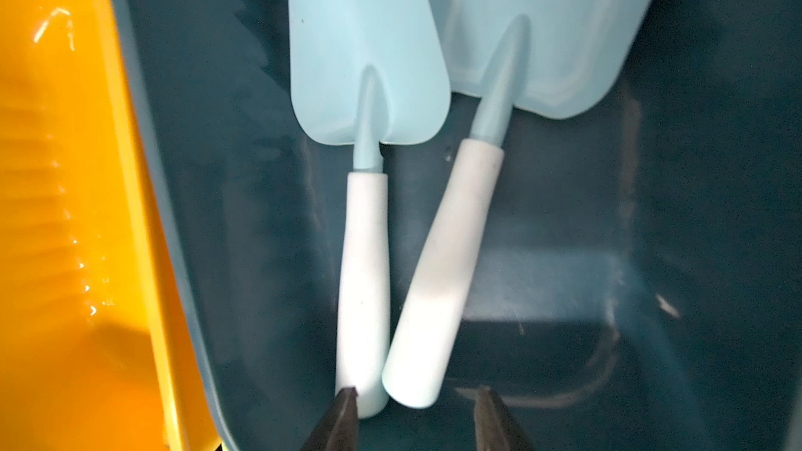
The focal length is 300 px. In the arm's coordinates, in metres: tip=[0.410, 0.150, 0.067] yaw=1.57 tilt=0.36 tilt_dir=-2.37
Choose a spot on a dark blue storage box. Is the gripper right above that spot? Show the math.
Dark blue storage box: pixel (695, 235)
Where the gripper would land: (434, 350)
Gap right in the image ≈ 0.078 m
Gap up in the image ≈ 0.048 m
Image right, in the arm's axes = (cos(yaw), sin(yaw)) = (cos(1.57), sin(1.57)) = (0.001, 1.000)
Image up, in the arm's axes = (-sin(yaw), cos(yaw)) = (-1.000, 0.001)
Move = gap right * image right + gap up * image up = 0.078 * (0.001, 1.000) + 0.048 * (-1.000, 0.001) = (-0.048, 0.078) m
New position = tip + move = (0.410, 0.150) + (-0.048, 0.078) = (0.362, 0.228) m
Length of the move = sqrt((-0.048)^2 + 0.078^2) = 0.092 m
Lined up (within 0.02 m)? 0.092 >= 0.02, so no
